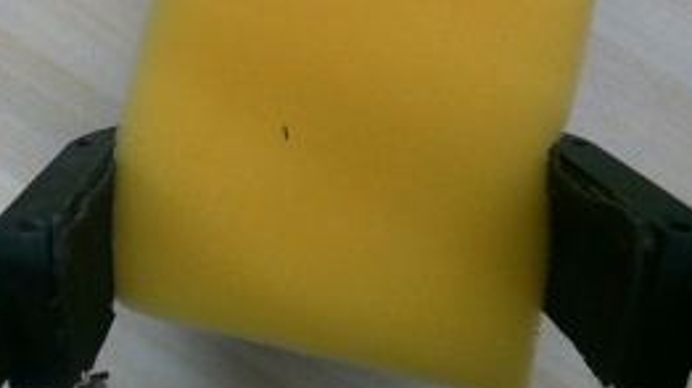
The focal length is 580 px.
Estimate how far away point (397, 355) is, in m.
0.087
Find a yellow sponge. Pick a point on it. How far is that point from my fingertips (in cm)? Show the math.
Where the fingertips would meet: pixel (319, 159), depth ≈ 11.2 cm
Yellow sponge: pixel (357, 69), depth ≈ 8.7 cm
Ahead = object depth - fingertip depth = 8.7 - 11.2 = -2.5 cm
Right of the fingertips ≈ 0.4 cm
Down from the fingertips ≈ -1.5 cm
Straight-line distance = √(ahead² + right² + down²) = √((-2.5)² + 0.4² + (-1.5)²) = 2.9 cm
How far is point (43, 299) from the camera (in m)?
0.068
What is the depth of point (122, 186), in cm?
8.9
